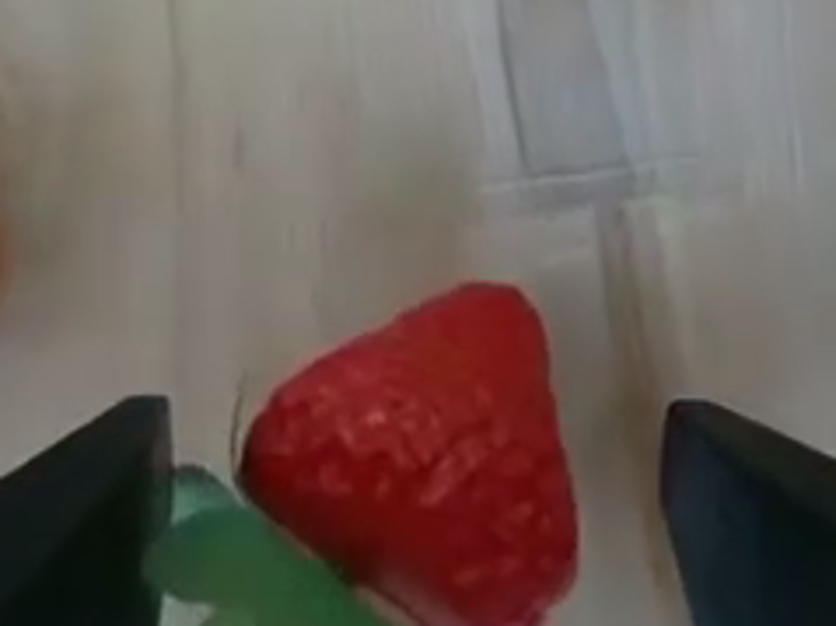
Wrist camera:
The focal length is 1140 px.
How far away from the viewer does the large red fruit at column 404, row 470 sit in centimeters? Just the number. 9.7
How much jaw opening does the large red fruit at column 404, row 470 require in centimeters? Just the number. 2.8
